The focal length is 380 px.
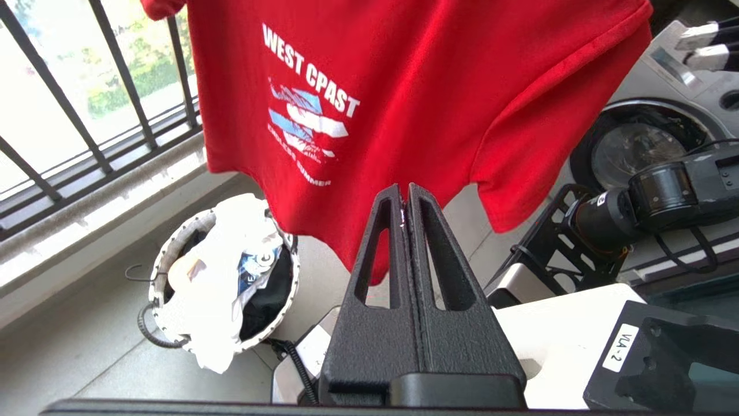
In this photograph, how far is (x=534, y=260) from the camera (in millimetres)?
511

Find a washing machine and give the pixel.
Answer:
(641, 145)

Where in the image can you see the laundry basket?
(167, 254)

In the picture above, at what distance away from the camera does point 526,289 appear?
489 mm
